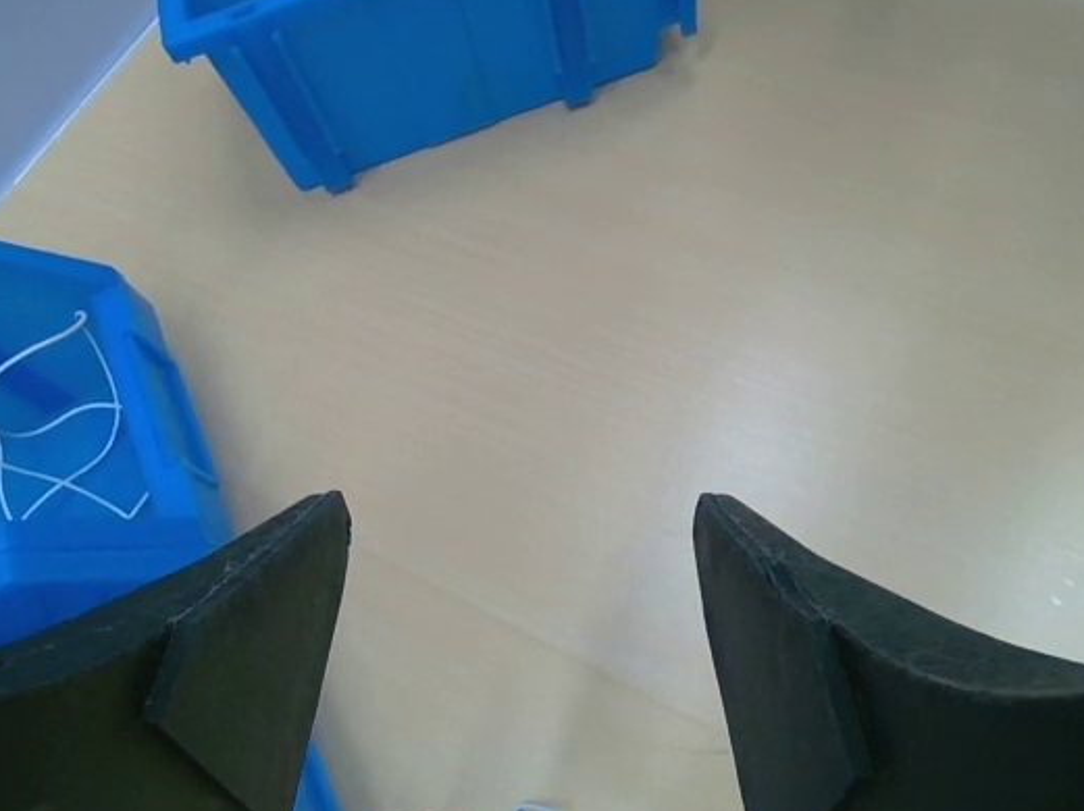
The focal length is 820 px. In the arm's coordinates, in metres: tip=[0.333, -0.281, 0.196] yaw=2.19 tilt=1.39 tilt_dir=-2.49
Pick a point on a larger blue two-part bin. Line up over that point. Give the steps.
Larger blue two-part bin: pixel (492, 13)
Going straight down, the gripper lands at: (626, 686)
Offset right in the picture: about -0.038 m
Offset up in the picture: about 0.288 m
Picture right, in the arm's axes = (cos(yaw), sin(yaw)) = (cos(2.19), sin(2.19)) = (-0.580, 0.814)
Picture up, in the arm's axes = (-sin(yaw), cos(yaw)) = (-0.814, -0.580)
Move = offset right * picture right + offset up * picture up = -0.038 * (-0.580, 0.814) + 0.288 * (-0.814, -0.580) = (-0.212, -0.198) m
New position = tip + move = (0.333, -0.281) + (-0.212, -0.198) = (0.121, -0.479) m
Length of the move = sqrt((-0.212)^2 + (-0.198)^2) = 0.290 m
Already lined up (within 0.02 m)? 0.290 >= 0.02, so no
